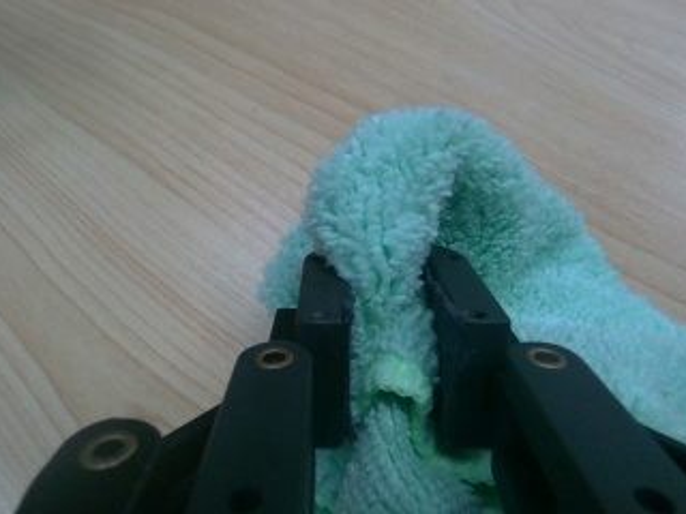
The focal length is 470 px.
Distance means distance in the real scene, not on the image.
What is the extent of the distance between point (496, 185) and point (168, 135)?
0.444 feet

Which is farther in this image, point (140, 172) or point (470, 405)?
point (140, 172)

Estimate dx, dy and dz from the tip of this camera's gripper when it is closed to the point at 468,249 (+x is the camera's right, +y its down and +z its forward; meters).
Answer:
(0.022, -0.008, 0.003)

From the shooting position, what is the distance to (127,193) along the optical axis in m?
0.170

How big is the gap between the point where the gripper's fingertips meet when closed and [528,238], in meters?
0.039

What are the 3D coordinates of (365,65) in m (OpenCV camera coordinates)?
(0.010, -0.083, 0.202)

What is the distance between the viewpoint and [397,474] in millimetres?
81

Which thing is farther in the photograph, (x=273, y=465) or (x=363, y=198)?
(x=363, y=198)

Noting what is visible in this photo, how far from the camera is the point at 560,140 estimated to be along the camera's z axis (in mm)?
172

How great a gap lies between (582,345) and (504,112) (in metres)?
0.114

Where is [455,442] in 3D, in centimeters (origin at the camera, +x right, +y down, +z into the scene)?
(1.9, 3.1, 7.9)

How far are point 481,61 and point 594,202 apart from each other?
83 mm

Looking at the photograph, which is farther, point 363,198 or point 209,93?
point 209,93

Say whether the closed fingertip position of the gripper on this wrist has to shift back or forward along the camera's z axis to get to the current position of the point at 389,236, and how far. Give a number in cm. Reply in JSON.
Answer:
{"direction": "back", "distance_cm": 2.1}

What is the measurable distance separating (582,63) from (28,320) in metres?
0.228

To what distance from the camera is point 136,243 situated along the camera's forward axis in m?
0.157

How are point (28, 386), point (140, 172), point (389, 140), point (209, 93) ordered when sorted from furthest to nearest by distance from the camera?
1. point (209, 93)
2. point (140, 172)
3. point (28, 386)
4. point (389, 140)

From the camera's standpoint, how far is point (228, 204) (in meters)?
0.164

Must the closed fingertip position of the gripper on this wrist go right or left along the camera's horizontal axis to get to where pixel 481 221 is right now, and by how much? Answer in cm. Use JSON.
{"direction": "right", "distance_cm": 2.4}

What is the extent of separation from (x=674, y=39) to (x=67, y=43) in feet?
0.914

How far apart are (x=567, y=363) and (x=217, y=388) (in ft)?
0.304

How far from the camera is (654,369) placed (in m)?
0.094

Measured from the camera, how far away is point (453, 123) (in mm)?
102

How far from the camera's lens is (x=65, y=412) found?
12.7cm

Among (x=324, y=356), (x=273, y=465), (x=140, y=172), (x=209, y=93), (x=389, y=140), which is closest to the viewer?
(x=273, y=465)

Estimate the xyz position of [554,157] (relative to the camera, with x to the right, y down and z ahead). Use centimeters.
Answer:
(7.6, -3.6, 16.7)

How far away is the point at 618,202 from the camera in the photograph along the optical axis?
0.155 meters
